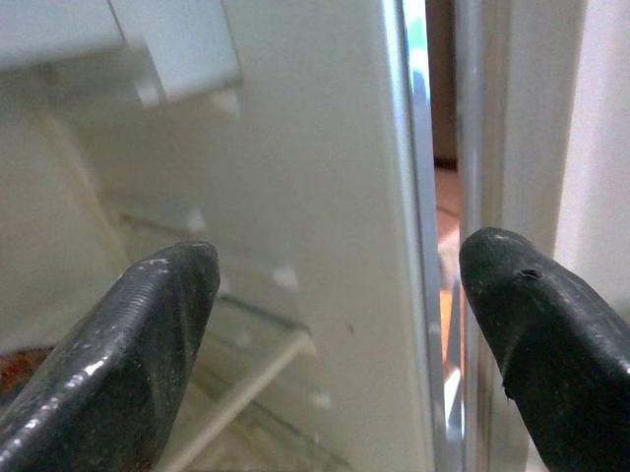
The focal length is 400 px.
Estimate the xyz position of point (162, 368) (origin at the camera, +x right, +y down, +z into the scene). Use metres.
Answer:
(-0.026, 0.023, 0.068)

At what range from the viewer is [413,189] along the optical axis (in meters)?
0.181

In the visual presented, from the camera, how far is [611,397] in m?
0.056

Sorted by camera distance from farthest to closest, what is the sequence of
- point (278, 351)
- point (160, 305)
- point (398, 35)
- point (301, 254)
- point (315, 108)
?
point (278, 351), point (301, 254), point (315, 108), point (398, 35), point (160, 305)

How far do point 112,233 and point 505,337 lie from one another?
404 millimetres

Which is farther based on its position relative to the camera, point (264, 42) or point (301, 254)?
point (301, 254)

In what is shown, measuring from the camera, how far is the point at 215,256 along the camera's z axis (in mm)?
100

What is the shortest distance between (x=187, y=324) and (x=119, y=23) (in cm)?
14.2

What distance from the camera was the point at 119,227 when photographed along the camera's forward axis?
0.386 m

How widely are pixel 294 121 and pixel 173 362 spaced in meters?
0.144

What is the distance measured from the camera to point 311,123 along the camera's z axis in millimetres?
187

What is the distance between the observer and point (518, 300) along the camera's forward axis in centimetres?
7.4

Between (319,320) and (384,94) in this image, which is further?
(319,320)

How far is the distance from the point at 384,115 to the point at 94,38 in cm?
12.3

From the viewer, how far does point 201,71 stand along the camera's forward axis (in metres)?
0.199

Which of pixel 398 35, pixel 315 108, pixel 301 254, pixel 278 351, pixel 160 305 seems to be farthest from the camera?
pixel 278 351

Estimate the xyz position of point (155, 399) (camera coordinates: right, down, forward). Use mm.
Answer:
(-26, 27, 65)

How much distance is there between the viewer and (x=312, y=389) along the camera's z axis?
334 mm

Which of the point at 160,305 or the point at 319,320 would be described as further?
the point at 319,320

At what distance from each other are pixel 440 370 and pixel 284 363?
13.7 cm

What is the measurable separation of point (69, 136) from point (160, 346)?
1.159 ft

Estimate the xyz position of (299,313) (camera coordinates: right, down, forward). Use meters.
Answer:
(-0.011, 0.057, 0.284)

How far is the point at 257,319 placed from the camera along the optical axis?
319 millimetres
